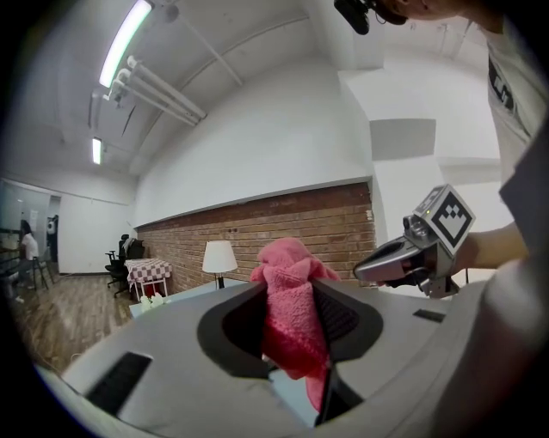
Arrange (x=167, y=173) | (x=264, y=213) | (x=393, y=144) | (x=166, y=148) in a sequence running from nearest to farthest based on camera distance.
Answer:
(x=393, y=144)
(x=264, y=213)
(x=167, y=173)
(x=166, y=148)

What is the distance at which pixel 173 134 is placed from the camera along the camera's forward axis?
1788 mm

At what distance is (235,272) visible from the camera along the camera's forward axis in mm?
1055

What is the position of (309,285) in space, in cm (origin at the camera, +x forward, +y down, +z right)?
(9.0, 5.1, 2.6)

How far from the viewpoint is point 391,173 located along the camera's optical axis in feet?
1.587

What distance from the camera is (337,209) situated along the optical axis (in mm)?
768

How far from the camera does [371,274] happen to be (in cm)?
14.2

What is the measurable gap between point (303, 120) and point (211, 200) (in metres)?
0.970

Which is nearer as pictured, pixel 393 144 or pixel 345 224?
pixel 393 144

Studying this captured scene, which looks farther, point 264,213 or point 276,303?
point 264,213

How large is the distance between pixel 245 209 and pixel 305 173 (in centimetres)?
57.7

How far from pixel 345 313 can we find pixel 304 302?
0.106ft

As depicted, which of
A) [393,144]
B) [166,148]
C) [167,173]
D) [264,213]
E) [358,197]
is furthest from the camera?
[166,148]

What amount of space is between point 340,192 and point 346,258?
41.6cm

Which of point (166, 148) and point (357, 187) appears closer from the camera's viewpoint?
point (357, 187)

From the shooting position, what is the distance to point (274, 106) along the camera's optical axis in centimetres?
89.2

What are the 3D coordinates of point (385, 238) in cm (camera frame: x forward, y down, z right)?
(50.4, 9.7, 53.6)

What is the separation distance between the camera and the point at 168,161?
1.661 metres

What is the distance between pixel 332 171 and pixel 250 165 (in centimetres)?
57.8

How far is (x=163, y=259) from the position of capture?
5.552 ft

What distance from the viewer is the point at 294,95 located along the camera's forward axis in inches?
32.39

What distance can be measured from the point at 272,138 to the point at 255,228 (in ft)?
2.294

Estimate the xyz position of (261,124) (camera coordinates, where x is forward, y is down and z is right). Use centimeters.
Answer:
(92.5, -77.6, -11.7)
